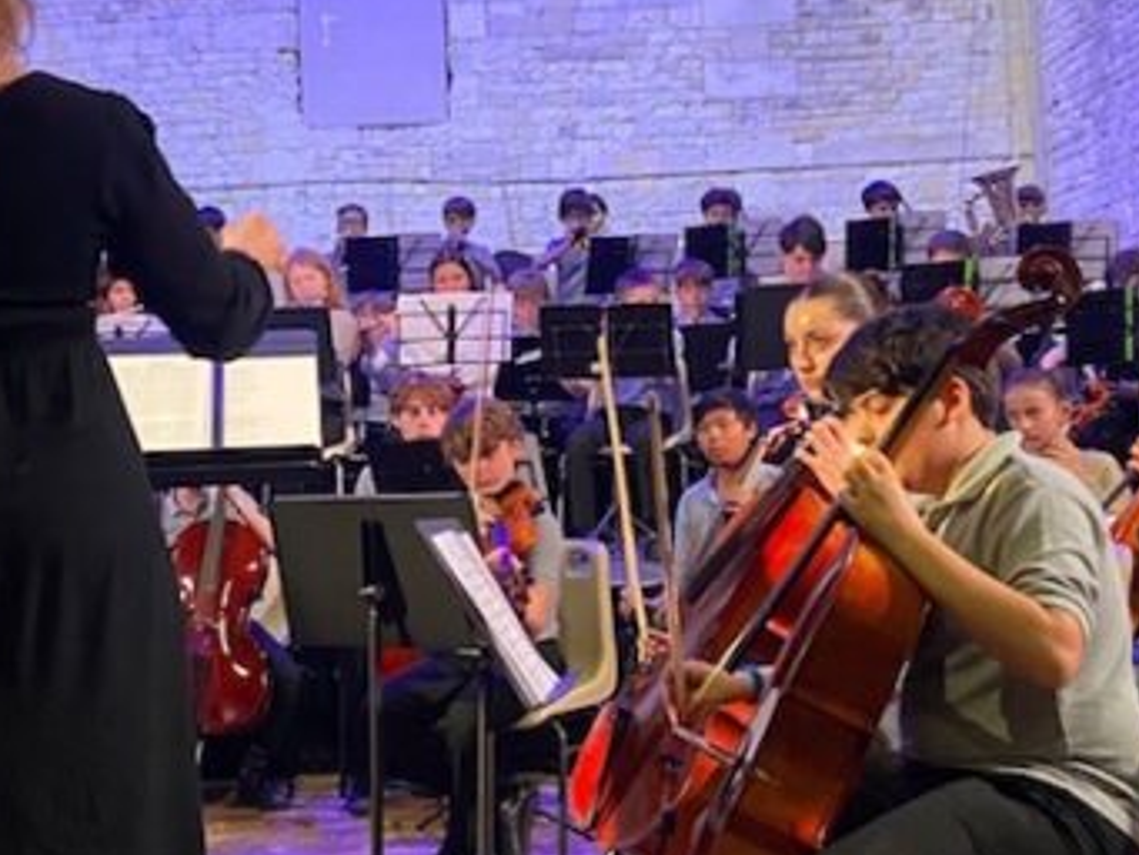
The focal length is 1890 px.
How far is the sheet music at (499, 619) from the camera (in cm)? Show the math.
Edges: (432, 521), (553, 711)
Actual span ≈ 40.6 cm
Span in pixels = √((553 − 432)² + (711 − 521)²) = 225 px
Distance = focal length × actual span / span in pixels = 1890 × 40.6 / 225 = 341.0 cm
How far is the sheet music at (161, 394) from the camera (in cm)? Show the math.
Edges: (161, 350), (161, 453)
Actual span ≈ 22.3 cm
Span in pixels = 453 − 350 = 103 px
Distance = focal length × actual span / span in pixels = 1890 × 22.3 / 103 = 409.2 cm
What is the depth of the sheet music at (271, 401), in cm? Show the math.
Edges: (221, 401), (320, 401)
Actual span ≈ 21.7 cm
Span in pixels = 320 − 221 = 99 px
Distance = focal length × actual span / span in pixels = 1890 × 21.7 / 99 = 414.3 cm
